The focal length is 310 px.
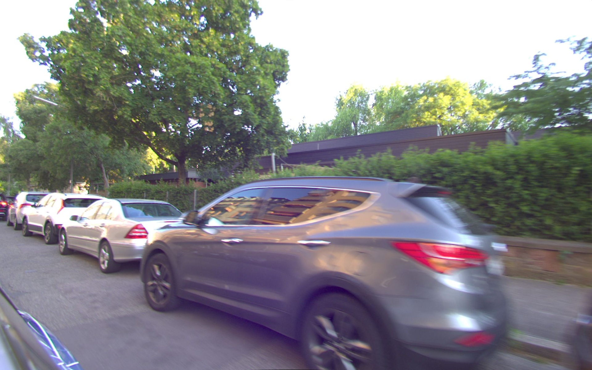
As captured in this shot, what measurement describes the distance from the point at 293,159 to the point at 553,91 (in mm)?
12292

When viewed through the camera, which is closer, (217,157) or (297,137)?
(297,137)

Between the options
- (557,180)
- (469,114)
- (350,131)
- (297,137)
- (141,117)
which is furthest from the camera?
(350,131)

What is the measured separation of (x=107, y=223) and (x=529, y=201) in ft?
26.7

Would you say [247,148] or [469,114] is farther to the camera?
[469,114]

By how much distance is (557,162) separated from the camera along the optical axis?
562cm

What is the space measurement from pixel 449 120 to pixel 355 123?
2005 centimetres

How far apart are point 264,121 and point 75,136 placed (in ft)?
60.6

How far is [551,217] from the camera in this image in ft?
18.7

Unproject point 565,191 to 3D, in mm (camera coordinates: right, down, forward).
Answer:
(4963, 133, 5581)

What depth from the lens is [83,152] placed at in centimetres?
2371

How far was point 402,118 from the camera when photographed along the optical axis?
34.9 meters

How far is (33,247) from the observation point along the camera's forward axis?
874 centimetres

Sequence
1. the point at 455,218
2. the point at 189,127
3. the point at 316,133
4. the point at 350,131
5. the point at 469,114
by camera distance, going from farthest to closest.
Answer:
the point at 316,133, the point at 350,131, the point at 469,114, the point at 189,127, the point at 455,218

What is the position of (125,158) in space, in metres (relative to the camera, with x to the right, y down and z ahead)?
(-13.99, -2.07, 25.96)

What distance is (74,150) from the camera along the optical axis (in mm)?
21006

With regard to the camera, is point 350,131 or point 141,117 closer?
point 141,117

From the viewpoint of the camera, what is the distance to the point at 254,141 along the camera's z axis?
12.7 meters

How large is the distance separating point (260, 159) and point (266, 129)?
4388mm

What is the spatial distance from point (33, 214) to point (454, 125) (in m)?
32.5

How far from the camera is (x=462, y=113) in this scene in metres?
32.4

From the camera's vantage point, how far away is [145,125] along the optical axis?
55.5 ft

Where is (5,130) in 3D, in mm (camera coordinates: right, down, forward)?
(-37995, -6895, 40855)
